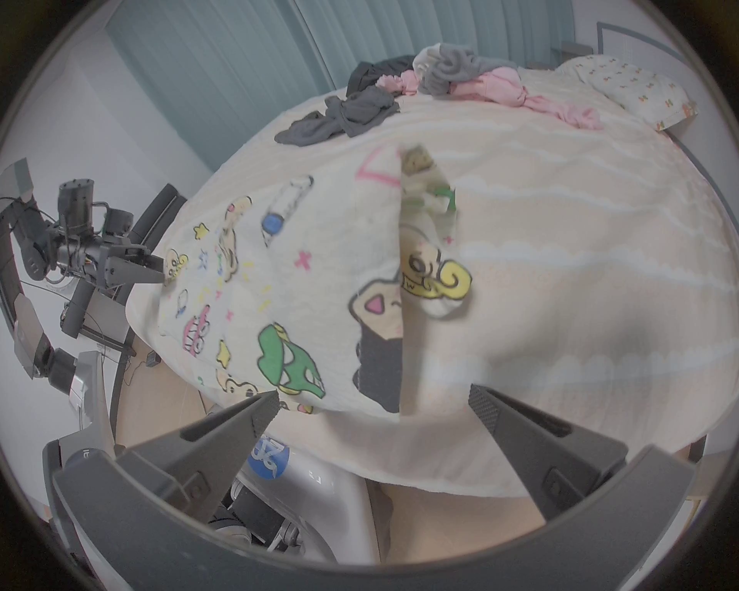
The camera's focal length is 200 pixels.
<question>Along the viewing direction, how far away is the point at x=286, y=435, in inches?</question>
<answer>Roughly 4.4in from the viewpoint.</answer>
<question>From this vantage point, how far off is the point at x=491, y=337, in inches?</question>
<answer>I'd say 3.8in.</answer>
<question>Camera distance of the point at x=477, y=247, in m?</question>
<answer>I'd say 0.121m.</answer>
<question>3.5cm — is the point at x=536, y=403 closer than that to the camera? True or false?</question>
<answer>false</answer>
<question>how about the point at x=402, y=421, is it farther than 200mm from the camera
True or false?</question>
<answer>false</answer>
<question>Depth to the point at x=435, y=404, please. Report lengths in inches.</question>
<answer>The depth is 3.7in.</answer>
